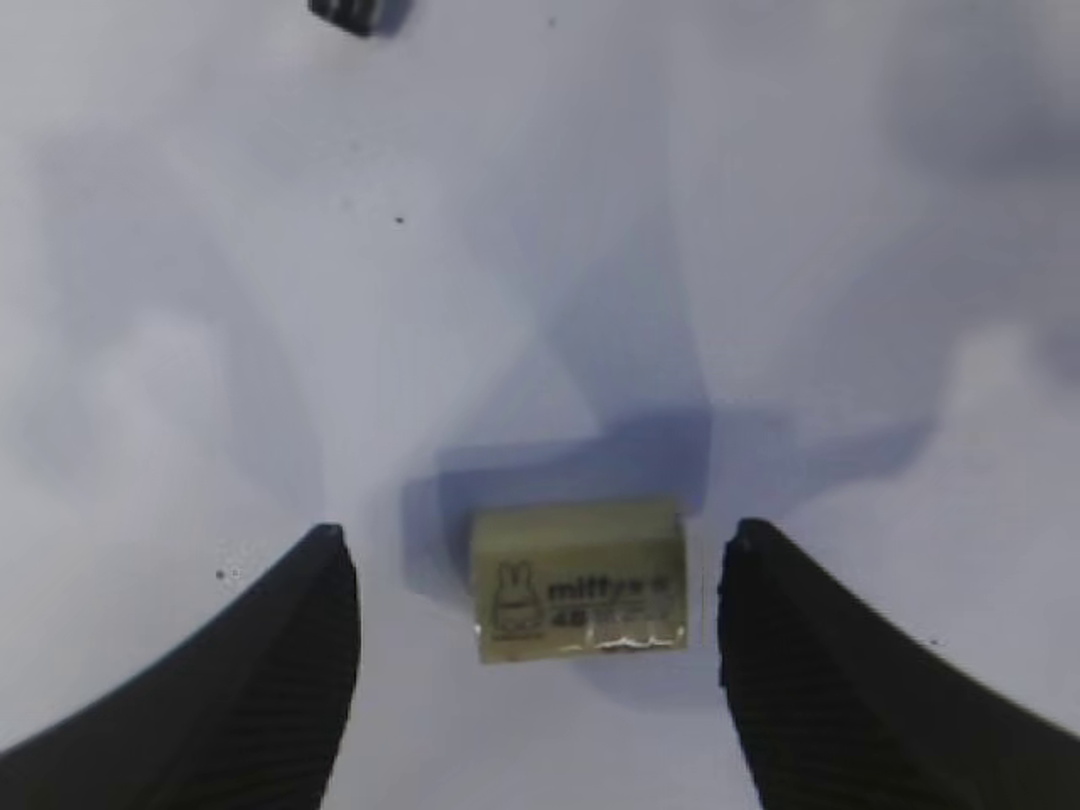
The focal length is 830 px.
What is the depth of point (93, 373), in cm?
12.5
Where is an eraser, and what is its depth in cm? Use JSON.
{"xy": [579, 603], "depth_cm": 12.3}
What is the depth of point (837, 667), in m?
0.080
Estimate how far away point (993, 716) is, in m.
0.071
